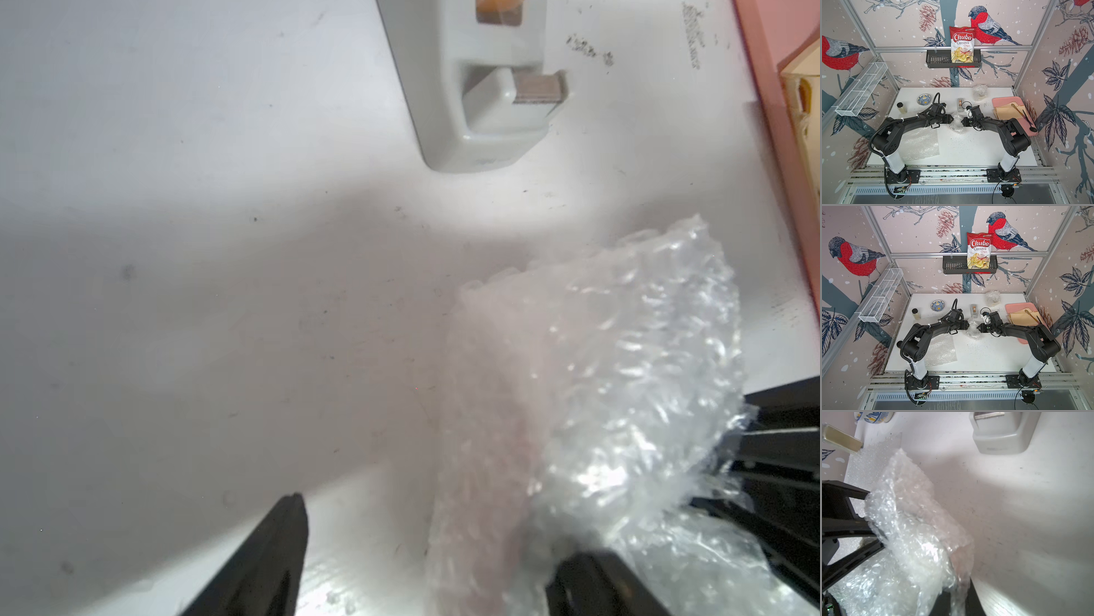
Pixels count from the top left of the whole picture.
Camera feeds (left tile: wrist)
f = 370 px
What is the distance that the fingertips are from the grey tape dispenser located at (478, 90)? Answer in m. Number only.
0.124
